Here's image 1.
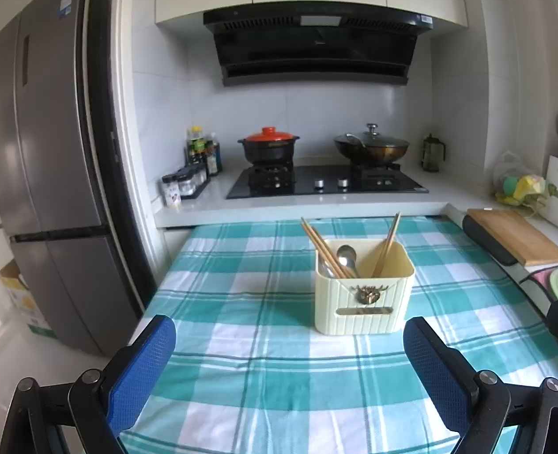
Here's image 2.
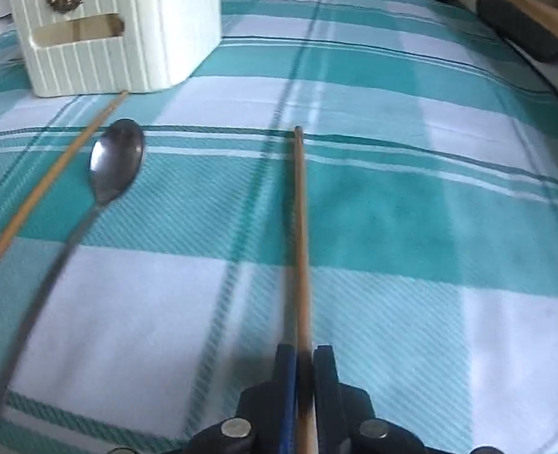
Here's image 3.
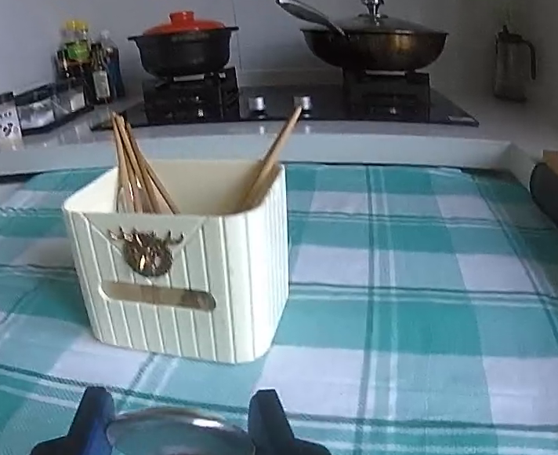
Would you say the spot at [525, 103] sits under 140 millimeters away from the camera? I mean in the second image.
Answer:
no
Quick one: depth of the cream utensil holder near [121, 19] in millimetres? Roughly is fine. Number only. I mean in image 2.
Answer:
211
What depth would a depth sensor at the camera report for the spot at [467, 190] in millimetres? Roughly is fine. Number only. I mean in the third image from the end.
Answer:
932
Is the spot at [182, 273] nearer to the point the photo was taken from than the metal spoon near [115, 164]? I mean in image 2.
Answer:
yes
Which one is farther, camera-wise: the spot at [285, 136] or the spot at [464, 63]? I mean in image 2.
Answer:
spot at [464, 63]
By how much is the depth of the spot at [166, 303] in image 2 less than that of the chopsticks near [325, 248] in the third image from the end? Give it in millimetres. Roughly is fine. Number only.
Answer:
342
